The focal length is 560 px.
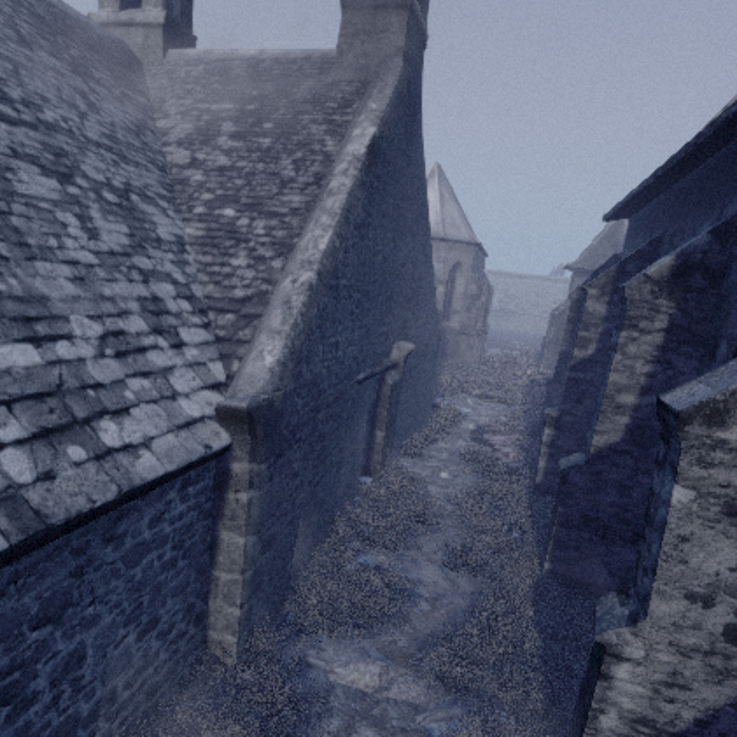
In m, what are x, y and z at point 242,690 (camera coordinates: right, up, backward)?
(-1.30, -3.31, -5.52)

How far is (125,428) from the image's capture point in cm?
460

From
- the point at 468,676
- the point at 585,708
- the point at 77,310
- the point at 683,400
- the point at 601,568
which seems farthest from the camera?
the point at 601,568

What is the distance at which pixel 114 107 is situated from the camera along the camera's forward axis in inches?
369

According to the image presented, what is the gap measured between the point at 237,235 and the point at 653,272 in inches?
231

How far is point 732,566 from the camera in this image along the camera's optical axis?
4080mm

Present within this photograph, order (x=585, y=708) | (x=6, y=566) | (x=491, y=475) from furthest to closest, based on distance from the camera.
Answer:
(x=491, y=475) → (x=585, y=708) → (x=6, y=566)

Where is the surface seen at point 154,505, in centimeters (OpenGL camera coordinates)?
(-191, -123, -488)

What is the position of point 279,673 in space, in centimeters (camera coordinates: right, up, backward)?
(-97, -331, -586)

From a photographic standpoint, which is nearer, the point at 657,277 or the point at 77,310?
the point at 77,310

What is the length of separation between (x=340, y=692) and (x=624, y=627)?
3.36 metres

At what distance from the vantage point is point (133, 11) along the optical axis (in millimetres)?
12871

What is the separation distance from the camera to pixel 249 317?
279 inches

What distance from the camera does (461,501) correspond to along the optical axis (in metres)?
12.1

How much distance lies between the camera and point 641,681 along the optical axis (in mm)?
4330

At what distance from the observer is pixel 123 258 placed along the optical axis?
21.1 ft

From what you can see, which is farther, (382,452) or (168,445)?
(382,452)

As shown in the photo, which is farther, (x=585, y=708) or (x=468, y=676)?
(x=468, y=676)

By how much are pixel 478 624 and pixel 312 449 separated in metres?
3.21

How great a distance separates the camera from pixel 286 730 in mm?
5207

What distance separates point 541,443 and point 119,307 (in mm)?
9847

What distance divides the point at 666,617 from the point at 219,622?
4.48 m

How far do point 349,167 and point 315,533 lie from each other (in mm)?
5715
